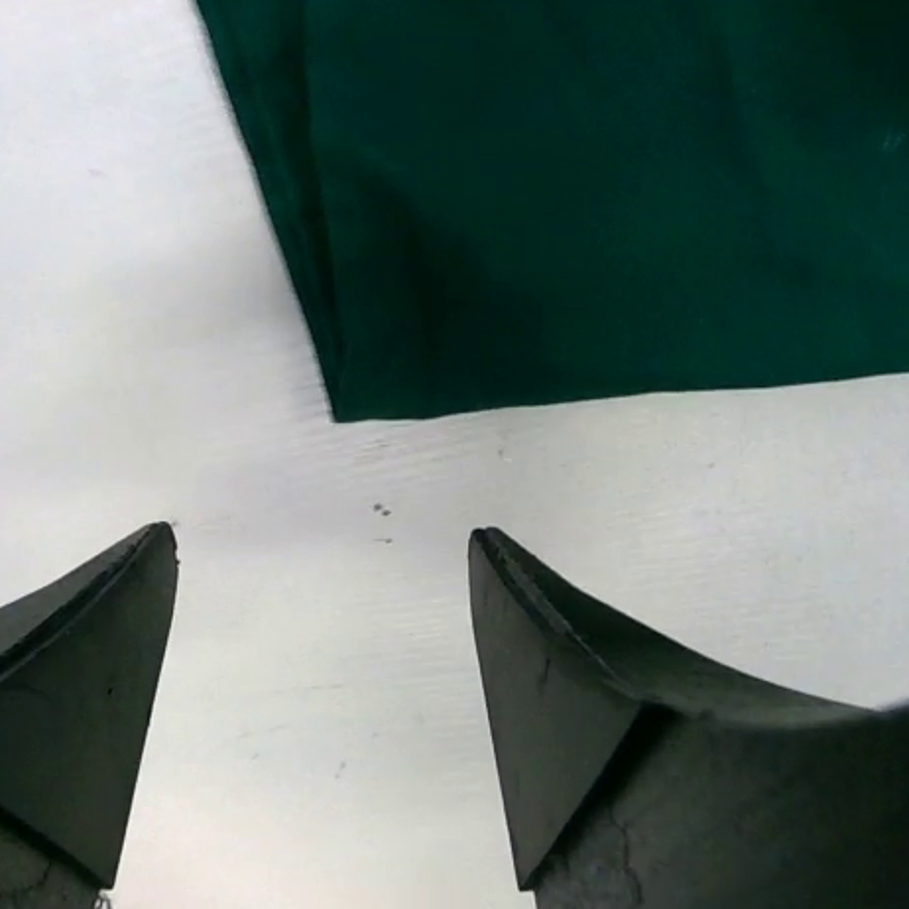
Horizontally speaking, is the green cloth located at <553, 187> right of the tool tip?
1: Yes 2: No
Answer: 1
Along the gripper's forward direction, how far do the fingertips have left to the green cloth located at <553, 187>?
1: 7.5 cm 2: 12.9 cm
Answer: 1
